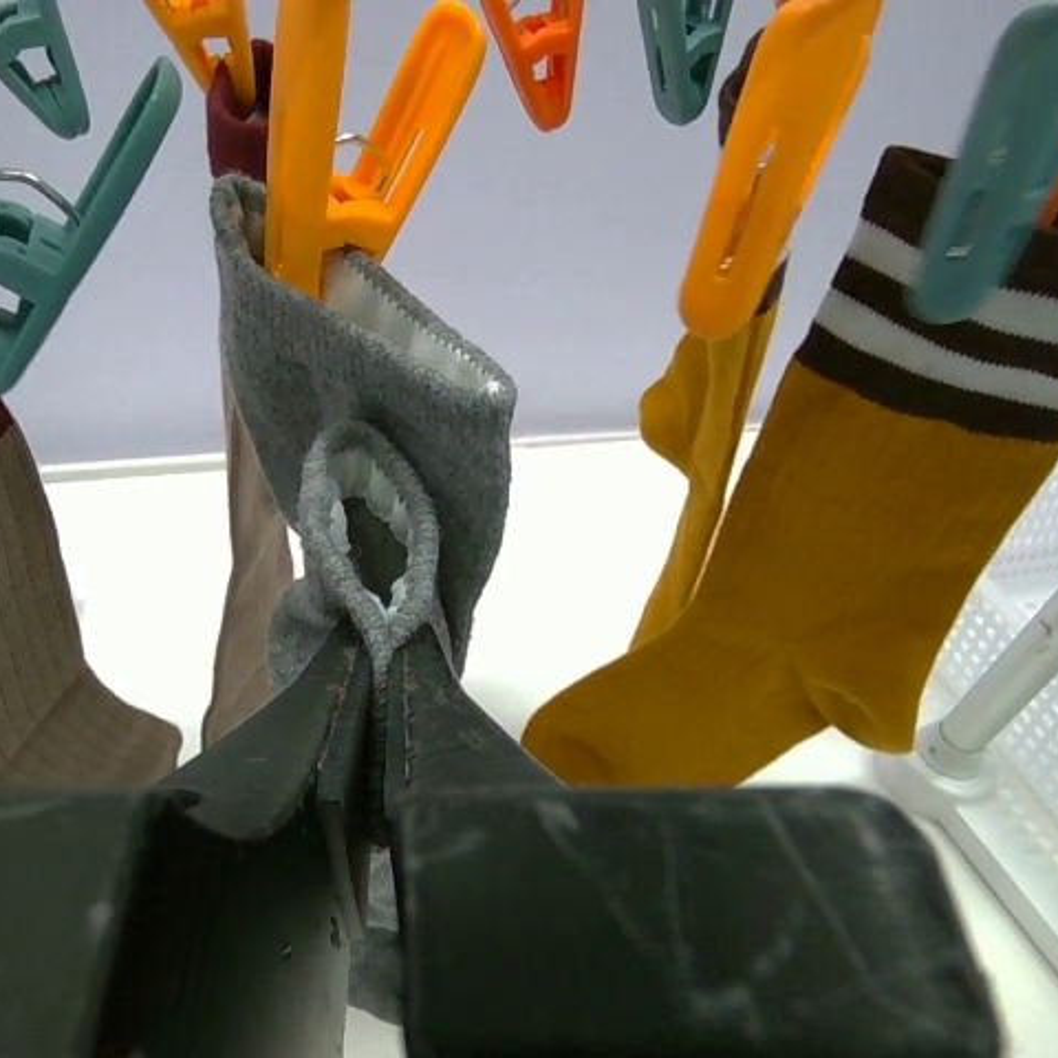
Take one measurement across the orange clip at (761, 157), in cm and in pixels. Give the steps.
Physical size ≈ 1.9 cm
Endpoints: (726, 144), (817, 178)
Size in pixels = sqrt((817 - 726)^2 + (178 - 144)^2) = 97 px
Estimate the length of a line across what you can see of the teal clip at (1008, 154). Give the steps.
Physical size ≈ 1.9 cm
Endpoints: (965, 132), (1055, 180)
Size in pixels = sqrt((1055 - 965)^2 + (180 - 132)^2) = 102 px
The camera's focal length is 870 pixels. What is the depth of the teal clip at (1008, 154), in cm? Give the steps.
Distance = focal length * physical size / size in pixels = 870 * 1.9 / 102 = 16.2 cm
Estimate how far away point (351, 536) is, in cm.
14.3
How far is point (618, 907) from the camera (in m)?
0.03
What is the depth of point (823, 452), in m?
0.27
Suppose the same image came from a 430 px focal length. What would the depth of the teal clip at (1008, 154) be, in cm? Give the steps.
Distance = focal length * physical size / size in pixels = 430 * 1.9 / 102 = 8.0 cm
